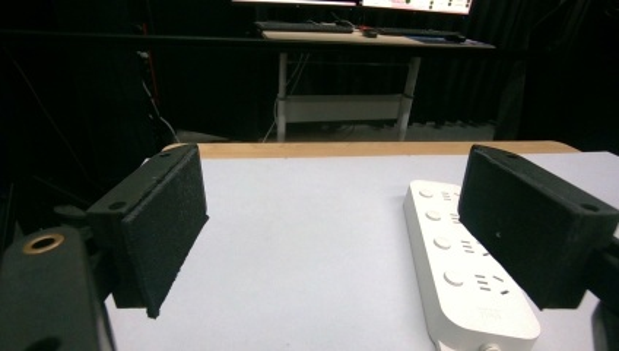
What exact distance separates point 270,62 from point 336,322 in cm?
197.6

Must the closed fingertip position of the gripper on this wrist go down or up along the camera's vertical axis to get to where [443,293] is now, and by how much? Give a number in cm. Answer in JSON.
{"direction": "down", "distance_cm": 8.8}

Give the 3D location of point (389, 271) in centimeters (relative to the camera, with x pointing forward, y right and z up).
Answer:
(30.1, 7.5, -9.0)

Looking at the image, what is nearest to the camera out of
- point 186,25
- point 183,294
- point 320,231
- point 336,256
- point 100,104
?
point 183,294

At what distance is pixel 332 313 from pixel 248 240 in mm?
116

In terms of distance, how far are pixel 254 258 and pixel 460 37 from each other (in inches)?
60.76

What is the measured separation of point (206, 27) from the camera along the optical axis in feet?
5.80

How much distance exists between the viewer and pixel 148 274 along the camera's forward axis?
67 millimetres

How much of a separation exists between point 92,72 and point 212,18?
0.78 metres

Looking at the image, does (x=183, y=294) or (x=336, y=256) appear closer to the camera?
(x=183, y=294)

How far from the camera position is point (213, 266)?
29.3 cm

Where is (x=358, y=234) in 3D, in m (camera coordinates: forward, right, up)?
(0.346, 0.053, -0.064)

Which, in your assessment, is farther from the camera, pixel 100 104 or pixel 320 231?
pixel 100 104

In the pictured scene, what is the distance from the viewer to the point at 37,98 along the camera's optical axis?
3.608 ft

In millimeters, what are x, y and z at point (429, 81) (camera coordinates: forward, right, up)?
(2468, 939, 739)

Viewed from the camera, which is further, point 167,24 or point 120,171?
point 167,24

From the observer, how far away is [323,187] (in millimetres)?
429

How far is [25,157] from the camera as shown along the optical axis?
1.12 meters

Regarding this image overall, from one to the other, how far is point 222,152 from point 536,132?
144.4cm

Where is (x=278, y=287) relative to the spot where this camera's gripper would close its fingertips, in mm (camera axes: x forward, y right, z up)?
(164, -37, -95)

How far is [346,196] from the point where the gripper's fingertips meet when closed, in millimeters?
304

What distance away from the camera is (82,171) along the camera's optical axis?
51.94 inches

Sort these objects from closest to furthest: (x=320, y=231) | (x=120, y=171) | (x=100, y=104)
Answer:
(x=320, y=231)
(x=100, y=104)
(x=120, y=171)

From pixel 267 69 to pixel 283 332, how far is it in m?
1.99

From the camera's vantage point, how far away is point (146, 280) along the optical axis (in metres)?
0.07

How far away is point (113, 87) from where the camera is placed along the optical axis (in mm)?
1272

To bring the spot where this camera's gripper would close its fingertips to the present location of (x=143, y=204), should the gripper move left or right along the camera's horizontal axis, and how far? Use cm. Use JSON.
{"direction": "left", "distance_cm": 4.5}
